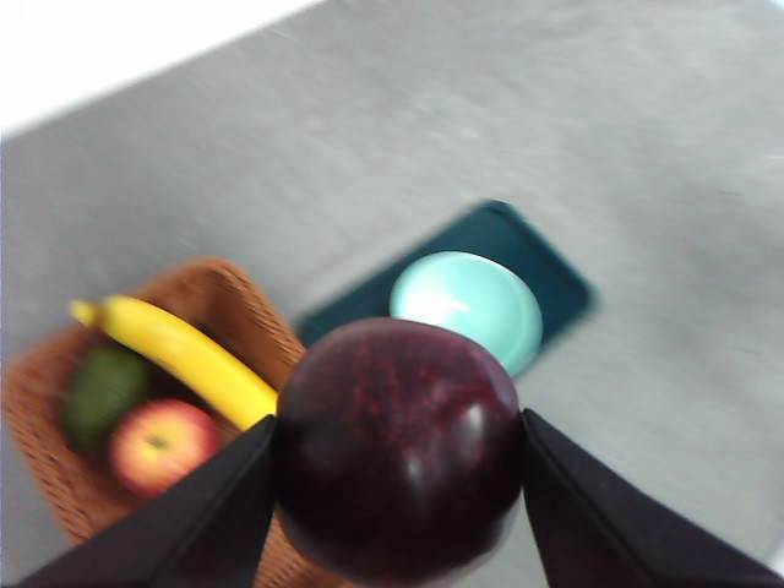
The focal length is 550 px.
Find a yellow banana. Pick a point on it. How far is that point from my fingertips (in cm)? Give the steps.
Where the fingertips would meet: at (405, 428), depth ≈ 12.3 cm
Yellow banana: at (148, 330), depth ≈ 42.3 cm
Forward = object depth − fingertip depth = 42.3 − 12.3 = 30.0 cm
Right of the fingertips ≈ -19.2 cm
Down from the fingertips ≈ -0.3 cm
Distance = √(forward² + right² + down²) = √(30.0² + (-19.2)² + (-0.3)²) = 35.6 cm
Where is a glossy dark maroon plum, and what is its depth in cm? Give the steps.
Location: (398, 435)
Edge pixels: (275, 452), (521, 452)
Size in the image = 521 − 275 = 246 px
Actual size ≈ 4.9 cm
Distance = focal length × actual size ÷ size in the image = 550 × 4.9 ÷ 246 = 11.0 cm
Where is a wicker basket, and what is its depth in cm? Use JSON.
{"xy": [208, 290], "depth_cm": 47.8}
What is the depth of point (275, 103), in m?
0.641
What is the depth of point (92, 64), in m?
0.584
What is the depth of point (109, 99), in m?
0.617
